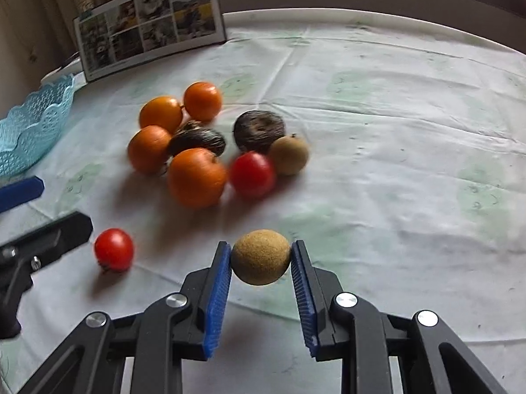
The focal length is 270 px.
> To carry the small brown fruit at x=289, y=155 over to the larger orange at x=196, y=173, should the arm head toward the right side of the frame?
no
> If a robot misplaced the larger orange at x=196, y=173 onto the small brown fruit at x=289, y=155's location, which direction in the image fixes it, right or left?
left
